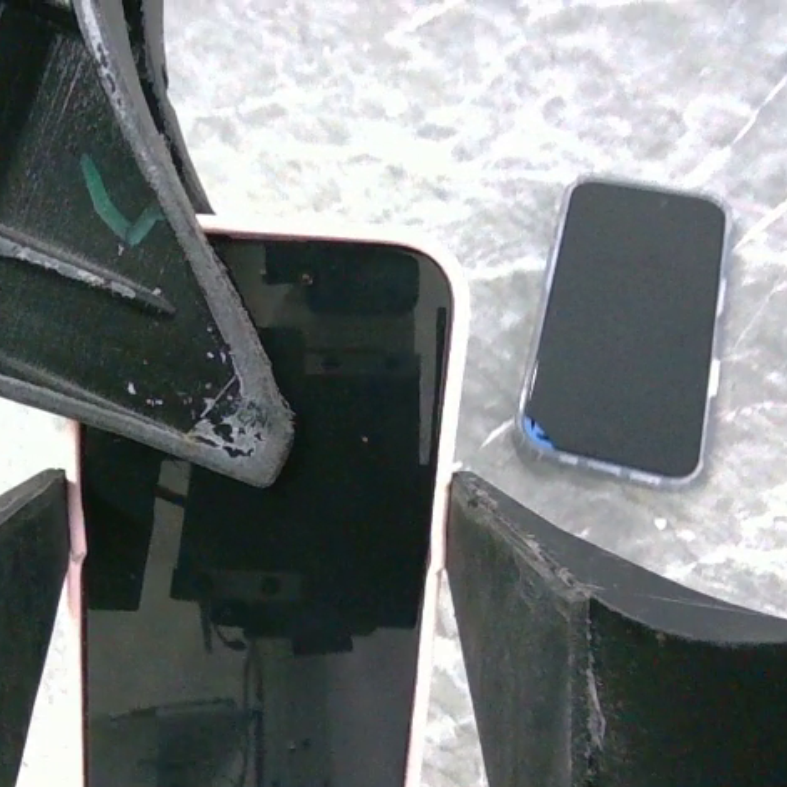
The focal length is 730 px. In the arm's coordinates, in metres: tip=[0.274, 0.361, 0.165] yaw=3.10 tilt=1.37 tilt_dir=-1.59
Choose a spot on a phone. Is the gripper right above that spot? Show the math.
Phone: at (622, 371)
Going straight down, the gripper lands at: (260, 488)
Gap right in the image ≈ 0.129 m
Gap up in the image ≈ 0.102 m
Image right, in the arm's axes = (cos(yaw), sin(yaw)) = (cos(3.10), sin(3.10)) = (-0.999, 0.042)
Image up, in the arm's axes = (-sin(yaw), cos(yaw)) = (-0.042, -0.999)
Move = gap right × image right + gap up × image up = 0.129 × (-0.999, 0.042) + 0.102 × (-0.042, -0.999) = (-0.133, -0.096) m
New position = tip + move = (0.274, 0.361) + (-0.133, -0.096) = (0.141, 0.265) m
Length of the move = √((-0.133)² + (-0.096)²) = 0.164 m
Lined up (within 0.02 m)? 0.164 ≥ 0.02, so no
